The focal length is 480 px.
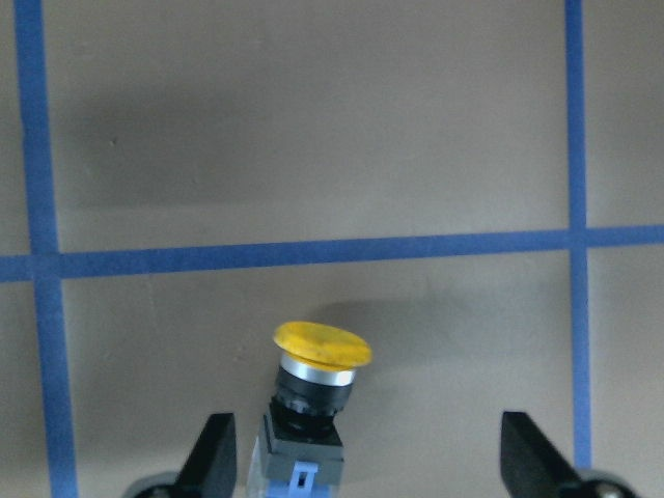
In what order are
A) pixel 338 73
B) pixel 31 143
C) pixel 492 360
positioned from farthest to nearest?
pixel 492 360 > pixel 338 73 > pixel 31 143

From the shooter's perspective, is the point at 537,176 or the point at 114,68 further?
the point at 537,176

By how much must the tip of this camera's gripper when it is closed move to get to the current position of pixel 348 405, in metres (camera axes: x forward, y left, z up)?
(0.055, 0.007, -0.012)

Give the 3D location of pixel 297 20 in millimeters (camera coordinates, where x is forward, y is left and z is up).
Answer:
(204, 17, 97)

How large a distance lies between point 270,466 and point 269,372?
4.3cm

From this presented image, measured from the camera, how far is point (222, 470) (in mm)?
129

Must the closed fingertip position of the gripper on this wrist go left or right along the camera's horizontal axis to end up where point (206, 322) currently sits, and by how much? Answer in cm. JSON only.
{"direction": "left", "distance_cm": 6.6}

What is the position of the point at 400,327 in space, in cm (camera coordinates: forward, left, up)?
(21.9, -2.9, -3.6)

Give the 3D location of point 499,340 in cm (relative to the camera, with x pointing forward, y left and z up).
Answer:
(23.0, -7.8, -4.4)

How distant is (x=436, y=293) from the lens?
0.222 metres

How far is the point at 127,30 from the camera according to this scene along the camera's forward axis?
19.0cm

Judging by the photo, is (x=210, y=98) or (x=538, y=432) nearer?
(x=538, y=432)

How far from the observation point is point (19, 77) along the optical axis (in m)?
0.183

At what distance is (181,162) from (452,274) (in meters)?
0.130

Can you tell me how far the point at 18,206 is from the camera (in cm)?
18.4

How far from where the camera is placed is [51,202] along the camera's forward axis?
0.186 m

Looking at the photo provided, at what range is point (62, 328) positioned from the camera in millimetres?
188

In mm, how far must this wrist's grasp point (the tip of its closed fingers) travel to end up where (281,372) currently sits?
40

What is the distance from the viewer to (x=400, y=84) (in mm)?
215

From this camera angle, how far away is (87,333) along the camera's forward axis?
0.625ft

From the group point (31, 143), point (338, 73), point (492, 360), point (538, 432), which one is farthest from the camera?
point (492, 360)

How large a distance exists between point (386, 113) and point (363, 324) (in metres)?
0.095

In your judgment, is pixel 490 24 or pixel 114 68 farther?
pixel 490 24

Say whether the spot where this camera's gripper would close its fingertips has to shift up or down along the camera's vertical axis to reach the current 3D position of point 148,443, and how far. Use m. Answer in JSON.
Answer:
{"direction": "down", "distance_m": 0.022}

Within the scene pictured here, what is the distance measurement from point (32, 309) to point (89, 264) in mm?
27

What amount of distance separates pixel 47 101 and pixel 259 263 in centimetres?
10.3

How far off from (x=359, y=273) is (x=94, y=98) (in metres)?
0.129
